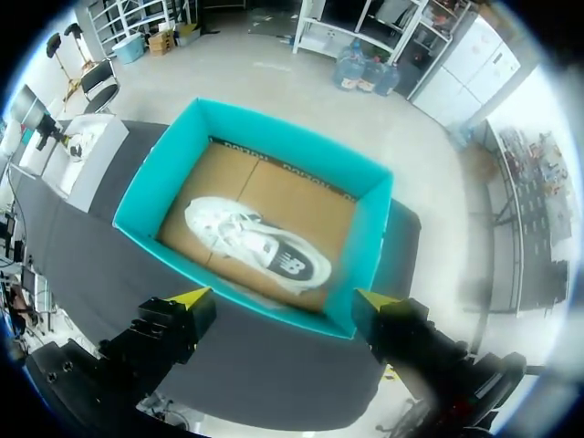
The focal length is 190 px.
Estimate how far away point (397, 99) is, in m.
1.79
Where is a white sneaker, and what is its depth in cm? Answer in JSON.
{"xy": [228, 227], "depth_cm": 31.0}
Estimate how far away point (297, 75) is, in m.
1.64
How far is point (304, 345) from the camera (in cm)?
34.7
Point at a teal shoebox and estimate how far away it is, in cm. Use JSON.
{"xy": [321, 157], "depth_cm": 34.8}
